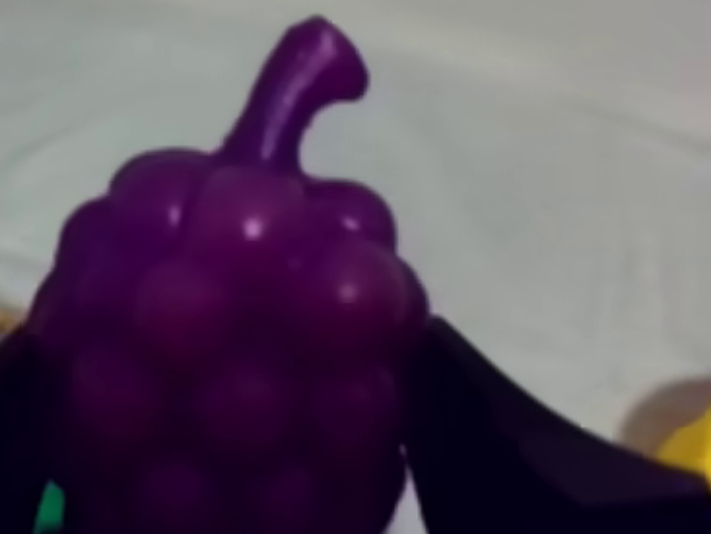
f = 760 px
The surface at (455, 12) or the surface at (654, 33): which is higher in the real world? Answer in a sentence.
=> It's the surface at (654, 33).
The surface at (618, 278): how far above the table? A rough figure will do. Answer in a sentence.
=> Its height is 0 millimeters.
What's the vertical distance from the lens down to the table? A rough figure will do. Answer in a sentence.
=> It's 427 millimeters up.
